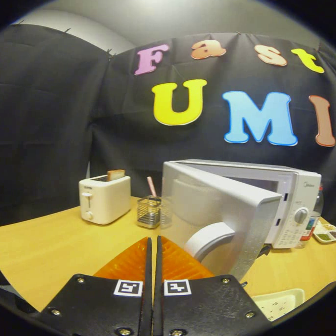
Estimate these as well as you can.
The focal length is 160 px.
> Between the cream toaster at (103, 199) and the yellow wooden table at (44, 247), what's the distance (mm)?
250mm.
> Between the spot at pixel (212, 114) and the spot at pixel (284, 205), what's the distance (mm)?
553mm.
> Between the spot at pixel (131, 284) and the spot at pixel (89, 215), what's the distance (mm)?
464mm.
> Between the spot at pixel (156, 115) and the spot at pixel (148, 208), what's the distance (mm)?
557mm.
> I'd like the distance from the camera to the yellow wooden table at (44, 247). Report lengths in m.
0.261m.
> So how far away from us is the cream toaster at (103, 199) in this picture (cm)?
45.4cm.
